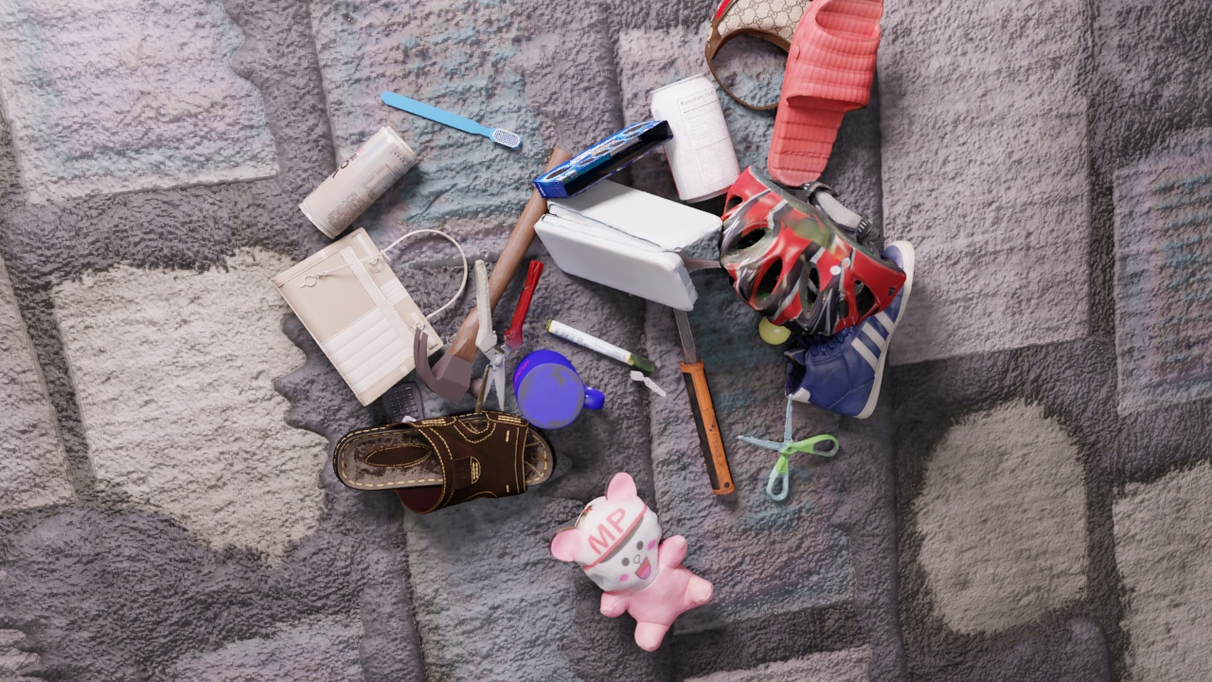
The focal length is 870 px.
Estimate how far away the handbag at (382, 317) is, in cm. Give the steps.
Opposite edges: (318, 345), (457, 243)
Actual size across the view ~ 20.3 cm
Size in pixels = sqrt((457 - 318)**2 + (345 - 243)**2) = 172 px
Distance = focal length * actual size / size in pixels = 870 * 20.3 / 172 = 102.7 cm
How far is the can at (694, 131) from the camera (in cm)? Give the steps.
Opposite edges: (676, 81), (715, 196)
Actual size across the view ~ 14.3 cm
Size in pixels = sqrt((715 - 676)**2 + (196 - 81)**2) = 121 px
Distance = focal length * actual size / size in pixels = 870 * 14.3 / 121 = 102.8 cm
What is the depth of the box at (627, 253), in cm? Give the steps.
Opposite edges: (534, 227), (691, 279)
Actual size across the view ~ 18.8 cm
Size in pixels = sqrt((691 - 534)**2 + (279 - 227)**2) = 165 px
Distance = focal length * actual size / size in pixels = 870 * 18.8 / 165 = 99.1 cm
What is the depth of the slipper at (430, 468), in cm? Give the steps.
Opposite edges: (339, 479), (552, 447)
Actual size across the view ~ 25.9 cm
Size in pixels = sqrt((552 - 339)**2 + (479 - 447)**2) = 215 px
Distance = focal length * actual size / size in pixels = 870 * 25.9 / 215 = 104.8 cm
